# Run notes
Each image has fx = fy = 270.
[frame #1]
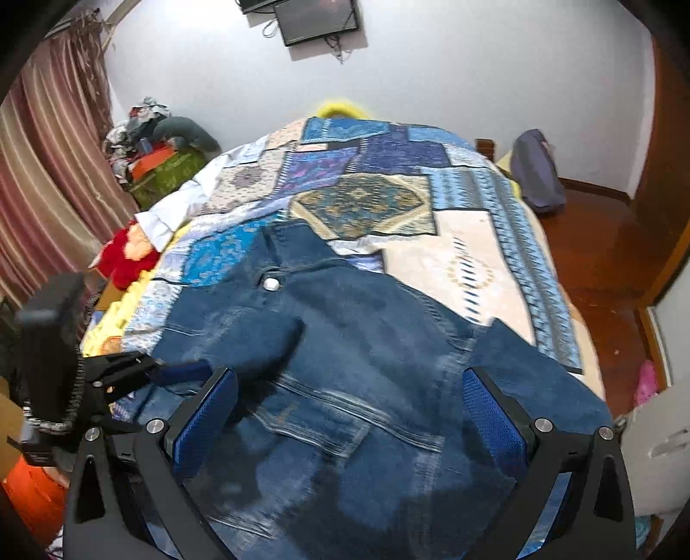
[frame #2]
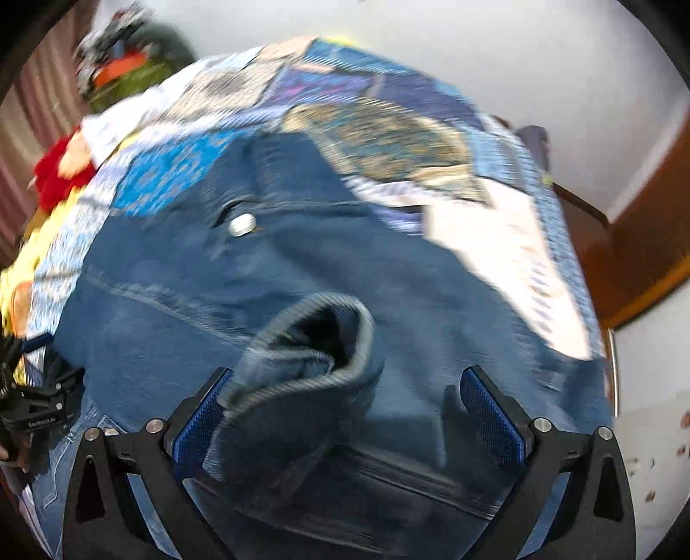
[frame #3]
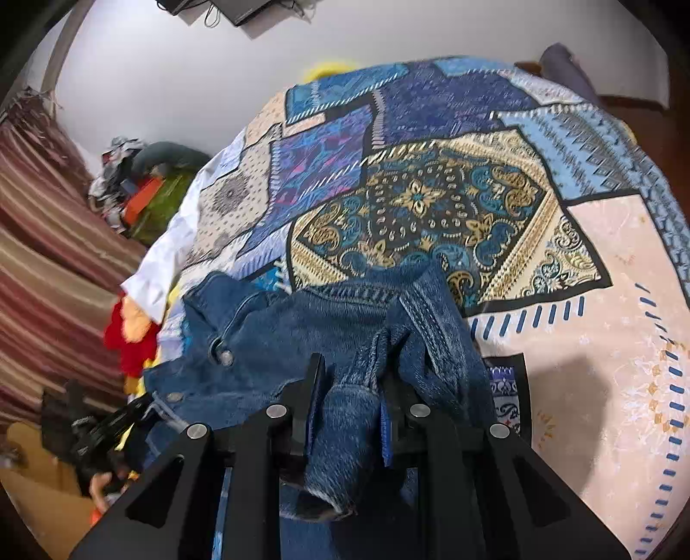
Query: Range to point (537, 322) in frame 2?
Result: 0.169 metres.
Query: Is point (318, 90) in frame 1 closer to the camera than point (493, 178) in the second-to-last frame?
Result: No.
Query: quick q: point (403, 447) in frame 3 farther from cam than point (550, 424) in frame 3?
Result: No.
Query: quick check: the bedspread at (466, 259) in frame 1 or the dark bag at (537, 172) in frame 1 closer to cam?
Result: The bedspread.
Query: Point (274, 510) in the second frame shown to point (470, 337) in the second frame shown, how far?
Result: 0.145 metres.
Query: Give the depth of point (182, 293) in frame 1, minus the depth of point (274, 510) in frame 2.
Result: 0.354 metres.
